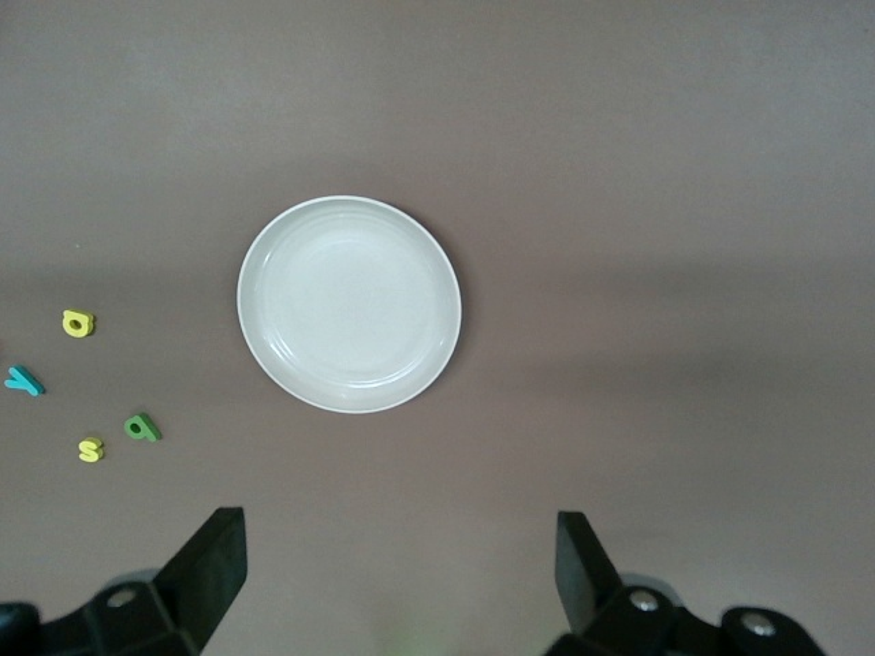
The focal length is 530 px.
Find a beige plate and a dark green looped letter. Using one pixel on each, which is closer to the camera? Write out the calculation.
Beige plate: at (349, 304), depth ~ 48.6 cm
Dark green looped letter: at (140, 428), depth ~ 53.6 cm
Compare the depths: 48.6 < 53.6
Closer: beige plate
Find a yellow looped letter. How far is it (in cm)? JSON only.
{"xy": [77, 323], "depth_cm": 50.7}
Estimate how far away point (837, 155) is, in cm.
43.3
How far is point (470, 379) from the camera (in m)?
0.51
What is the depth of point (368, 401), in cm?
49.9
